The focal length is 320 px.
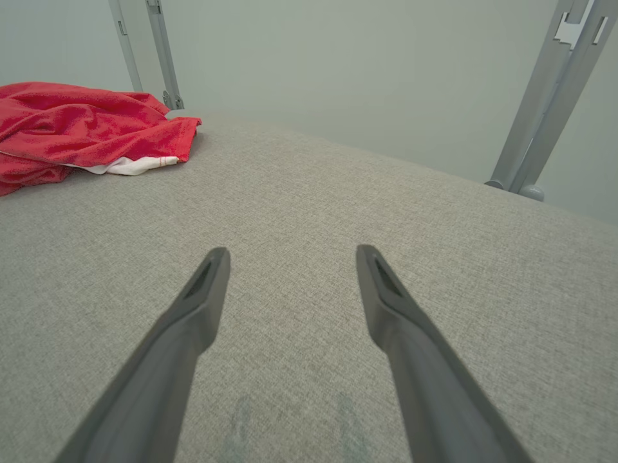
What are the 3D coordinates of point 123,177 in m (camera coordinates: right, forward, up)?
(-0.200, 0.324, 0.058)

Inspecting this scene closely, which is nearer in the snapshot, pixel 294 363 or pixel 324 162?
pixel 294 363

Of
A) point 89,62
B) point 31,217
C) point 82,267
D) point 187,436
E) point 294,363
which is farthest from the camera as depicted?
point 89,62

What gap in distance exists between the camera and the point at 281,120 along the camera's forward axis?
0.834 metres

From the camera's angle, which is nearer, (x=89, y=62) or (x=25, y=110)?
(x=25, y=110)

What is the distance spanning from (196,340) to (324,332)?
11.4 cm

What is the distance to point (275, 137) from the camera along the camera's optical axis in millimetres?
423

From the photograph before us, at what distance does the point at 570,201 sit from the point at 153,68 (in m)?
1.125

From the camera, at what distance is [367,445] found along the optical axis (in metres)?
0.140

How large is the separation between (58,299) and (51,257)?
5.2 cm

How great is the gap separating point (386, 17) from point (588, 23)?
0.296 metres

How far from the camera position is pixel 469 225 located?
10.58 inches

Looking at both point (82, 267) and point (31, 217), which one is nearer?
point (82, 267)

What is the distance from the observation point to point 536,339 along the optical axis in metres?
0.184

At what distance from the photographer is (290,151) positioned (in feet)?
1.258

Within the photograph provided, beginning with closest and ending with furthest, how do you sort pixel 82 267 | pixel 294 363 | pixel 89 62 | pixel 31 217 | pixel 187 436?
pixel 187 436 < pixel 294 363 < pixel 82 267 < pixel 31 217 < pixel 89 62

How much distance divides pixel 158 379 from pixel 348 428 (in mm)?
113

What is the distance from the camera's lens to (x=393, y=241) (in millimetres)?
246

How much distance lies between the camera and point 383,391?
158mm

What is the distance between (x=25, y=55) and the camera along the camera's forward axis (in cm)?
68.9

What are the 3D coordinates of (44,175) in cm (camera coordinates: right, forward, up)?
(-28.3, 31.1, 6.0)

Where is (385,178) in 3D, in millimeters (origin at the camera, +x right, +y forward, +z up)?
(78, 336, 55)

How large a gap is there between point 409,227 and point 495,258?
0.062 metres
